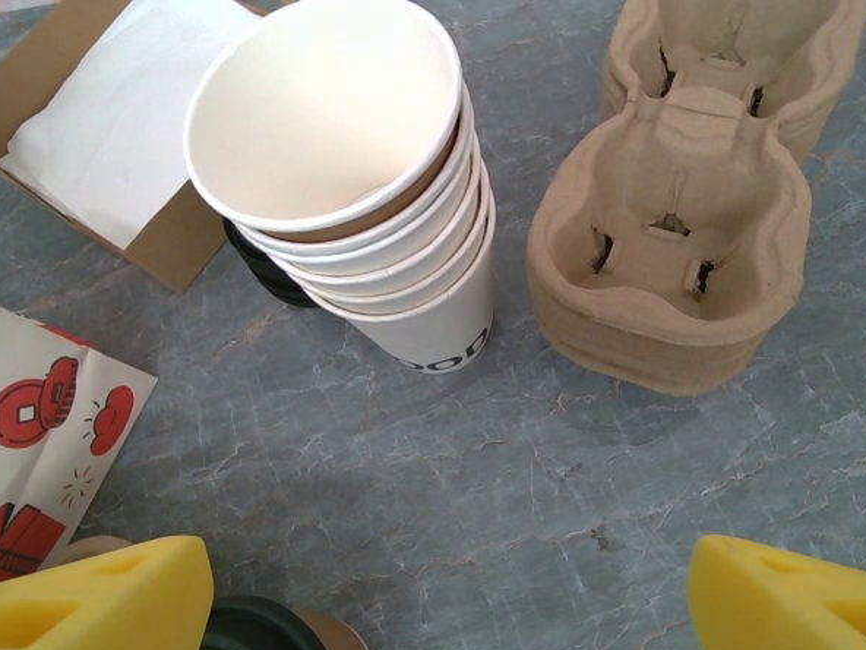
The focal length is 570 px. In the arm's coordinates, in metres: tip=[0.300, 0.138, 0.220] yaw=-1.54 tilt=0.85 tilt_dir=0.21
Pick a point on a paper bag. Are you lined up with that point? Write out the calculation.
Paper bag: at (57, 406)
Where the gripper would land if it went straight down: (531, 570)
Error right in the image ≈ -0.226 m
Error up in the image ≈ 0.076 m
Image right, in the arm's axes = (cos(yaw), sin(yaw)) = (cos(-1.54), sin(-1.54)) = (0.031, -1.000)
Image up, in the arm's axes = (-sin(yaw), cos(yaw)) = (1.000, 0.031)
Move = error right · image right + error up · image up = -0.226 · (0.031, -1.000) + 0.076 · (1.000, 0.031) = (0.069, 0.228) m
New position = tip + move = (0.300, 0.138) + (0.069, 0.228) = (0.369, 0.366) m
Length of the move = √(0.069² + 0.228²) = 0.238 m
Lined up (within 0.02 m)? 0.238 ≥ 0.02, so no
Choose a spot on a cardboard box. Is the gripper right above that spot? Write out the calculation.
Cardboard box: at (179, 242)
Where the gripper would land if it went straight down: (531, 570)
Error right in the image ≈ -0.203 m
Error up in the image ≈ 0.189 m
Image right, in the arm's axes = (cos(yaw), sin(yaw)) = (cos(-1.54), sin(-1.54)) = (0.031, -1.000)
Image up, in the arm's axes = (-sin(yaw), cos(yaw)) = (1.000, 0.031)
Move = error right · image right + error up · image up = -0.203 · (0.031, -1.000) + 0.189 · (1.000, 0.031) = (0.183, 0.209) m
New position = tip + move = (0.300, 0.138) + (0.183, 0.209) = (0.483, 0.347) m
Length of the move = √(0.183² + 0.209²) = 0.278 m
Lined up (within 0.02 m)? 0.278 ≥ 0.02, so no
